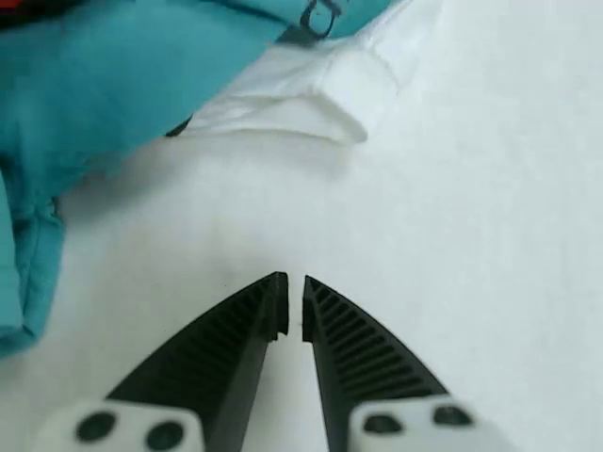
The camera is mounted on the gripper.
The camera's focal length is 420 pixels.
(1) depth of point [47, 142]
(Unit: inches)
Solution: 5.2 in
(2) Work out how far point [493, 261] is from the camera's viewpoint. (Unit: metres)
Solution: 0.151 m
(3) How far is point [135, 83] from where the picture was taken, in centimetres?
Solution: 12.5 cm
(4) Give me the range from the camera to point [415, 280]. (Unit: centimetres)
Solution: 15.2 cm
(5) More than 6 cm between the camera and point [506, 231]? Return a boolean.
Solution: True
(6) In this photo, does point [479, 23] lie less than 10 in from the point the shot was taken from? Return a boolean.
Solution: True
